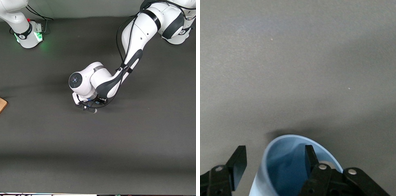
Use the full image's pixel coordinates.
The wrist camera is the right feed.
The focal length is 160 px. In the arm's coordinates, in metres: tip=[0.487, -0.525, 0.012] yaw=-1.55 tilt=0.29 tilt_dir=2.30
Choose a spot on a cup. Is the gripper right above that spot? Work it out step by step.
Cup: pixel (288, 167)
Spot straight below the gripper: (275, 159)
Offset right in the image ≈ 0.012 m
Offset up in the image ≈ -0.014 m
Image right, in the arm's axes = (cos(yaw), sin(yaw)) = (cos(-1.55), sin(-1.55)) = (0.021, -1.000)
Image up, in the arm's axes = (-sin(yaw), cos(yaw)) = (1.000, 0.021)
Move = offset right × image right + offset up × image up = 0.012 × (0.021, -1.000) + (-0.014) × (1.000, 0.021) = (-0.014, -0.012) m
New position = tip + move = (0.487, -0.525) + (-0.014, -0.012) = (0.473, -0.537) m
Distance to move = √((-0.014)² + (-0.012)²) = 0.018 m
Lined up (within 0.02 m)? 0.018 < 0.02, so yes
